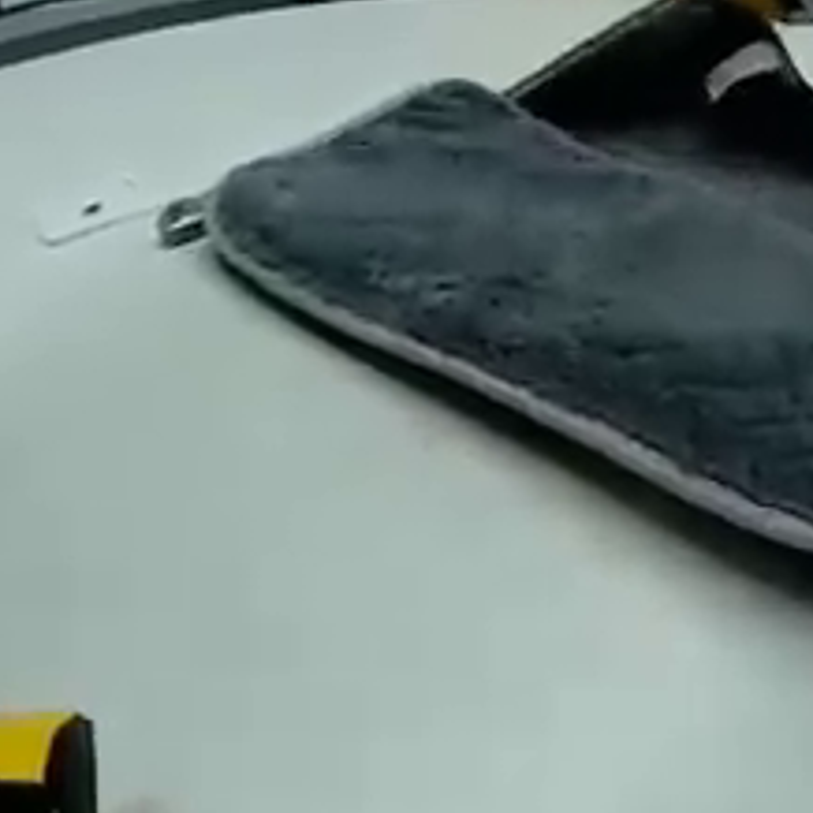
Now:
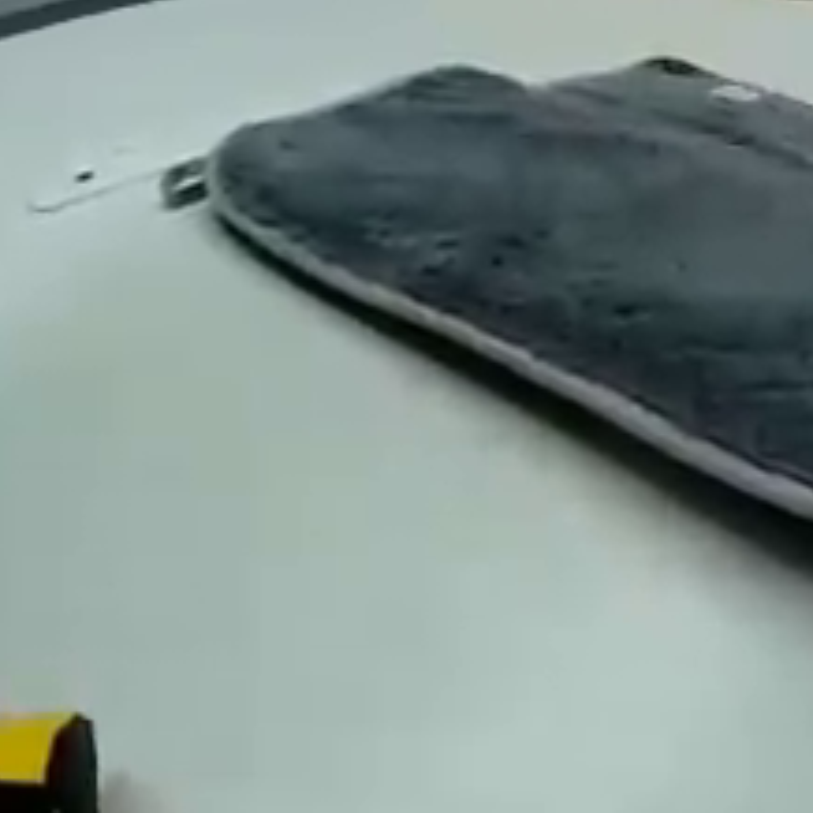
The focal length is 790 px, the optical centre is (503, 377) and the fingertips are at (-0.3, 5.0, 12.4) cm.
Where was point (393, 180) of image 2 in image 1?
[391, 221]
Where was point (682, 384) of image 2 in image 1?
[679, 421]
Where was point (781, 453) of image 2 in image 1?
[775, 487]
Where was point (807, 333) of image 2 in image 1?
[798, 368]
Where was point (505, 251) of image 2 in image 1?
[503, 292]
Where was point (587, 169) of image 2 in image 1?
[582, 206]
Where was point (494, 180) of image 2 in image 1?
[491, 220]
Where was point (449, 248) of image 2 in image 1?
[448, 289]
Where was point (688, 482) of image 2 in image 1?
[686, 517]
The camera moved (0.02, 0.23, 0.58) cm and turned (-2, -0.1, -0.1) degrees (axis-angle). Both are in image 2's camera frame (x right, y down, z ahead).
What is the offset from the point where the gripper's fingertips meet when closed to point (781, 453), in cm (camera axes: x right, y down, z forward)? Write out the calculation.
In image 1: (775, 487)
Lens distortion: small
Without the rotation = (775, 487) rotated by (2, 0.1, 0.1) degrees = (775, 460)
Disparity in y = 460 − 453 = 7 px, too small to triangulate
Depth ≈ 17.7 cm
Right of the camera ≈ 6.5 cm
Down from the camera ≈ 1.8 cm
Offset = (right, down, depth) − fingertips = (6.5, 1.8, 17.7) − (-0.3, 5.0, 12.4) = (6.8, -3.2, 5.3) cm
Is that point where the fingertips would close? no
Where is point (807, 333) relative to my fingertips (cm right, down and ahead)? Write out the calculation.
In image 1: (798, 368)
Lens distortion: too large to triangulate
Depth ≈ 21.7 cm
Right of the camera ≈ 8.8 cm
Down from the camera ≈ -1.3 cm
Offset = (right, down, depth) − fingertips = (8.8, -1.3, 21.7) − (-0.3, 5.0, 12.4) = (9.1, -6.3, 9.3) cm
Is that point where the fingertips would close? no
